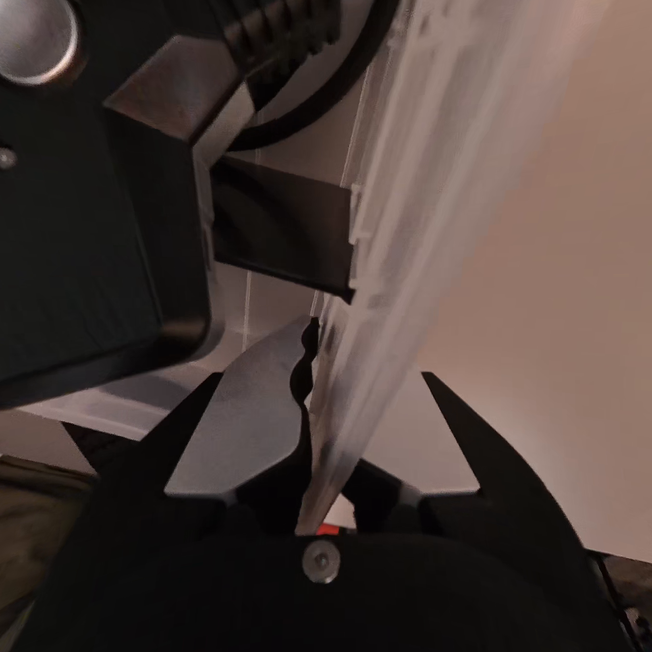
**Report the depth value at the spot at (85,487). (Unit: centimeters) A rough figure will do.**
41 centimeters.

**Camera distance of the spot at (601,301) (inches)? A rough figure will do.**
6 inches.

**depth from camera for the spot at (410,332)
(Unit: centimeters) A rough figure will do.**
5 centimeters.

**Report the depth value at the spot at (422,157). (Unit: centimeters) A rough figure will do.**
9 centimeters.

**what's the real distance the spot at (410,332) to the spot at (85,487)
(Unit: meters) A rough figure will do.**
0.53 meters.

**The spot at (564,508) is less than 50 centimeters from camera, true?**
Yes.

